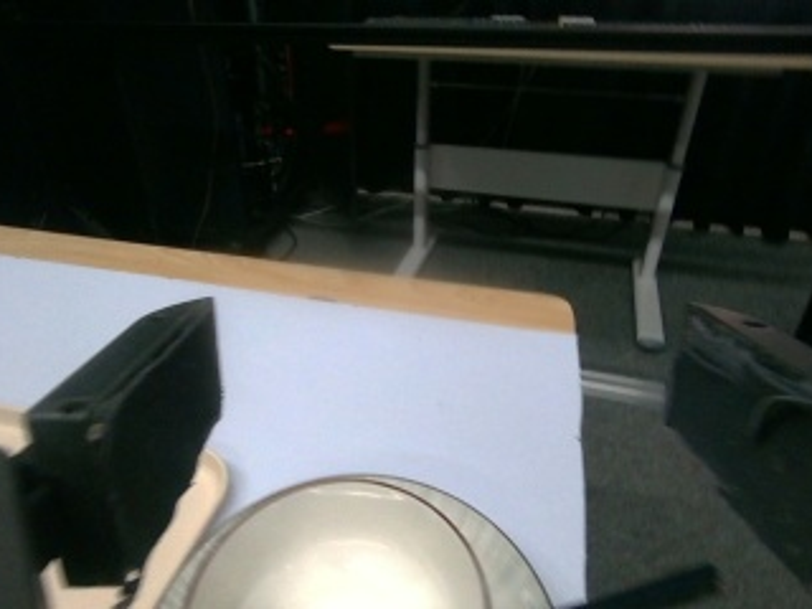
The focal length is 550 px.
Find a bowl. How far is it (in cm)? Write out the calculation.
Pixel: (346, 541)
Edges: (209, 543), (465, 543)
Apparent size = 465 − 209 = 256 px
Physical size ≈ 11.0 cm
Distance = focal length × physical size ÷ apparent size = 550 × 11.0 ÷ 256 = 23.6 cm
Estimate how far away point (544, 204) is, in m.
2.262
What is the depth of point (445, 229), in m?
2.137
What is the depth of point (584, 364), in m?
1.446
